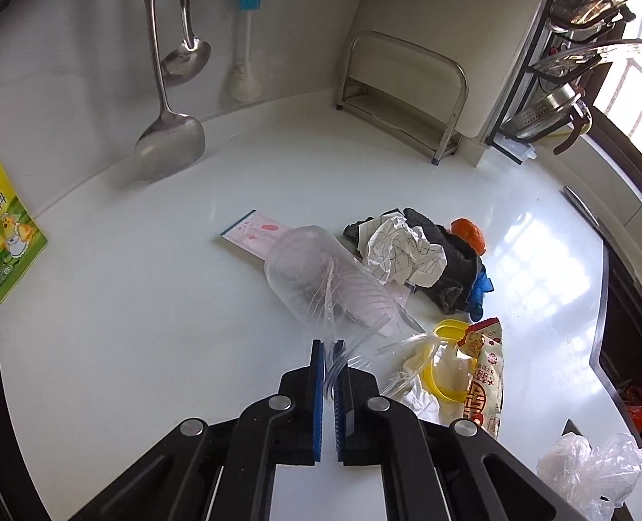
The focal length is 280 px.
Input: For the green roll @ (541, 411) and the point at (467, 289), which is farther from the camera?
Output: This image doesn't seem to have a green roll in it.
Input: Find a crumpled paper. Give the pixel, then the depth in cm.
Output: (404, 251), 21 centimetres
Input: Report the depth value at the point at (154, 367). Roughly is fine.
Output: Depth: 19 centimetres.
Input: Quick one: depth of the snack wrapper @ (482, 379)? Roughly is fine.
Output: Estimated at 17 centimetres.
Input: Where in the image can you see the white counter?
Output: (145, 338)
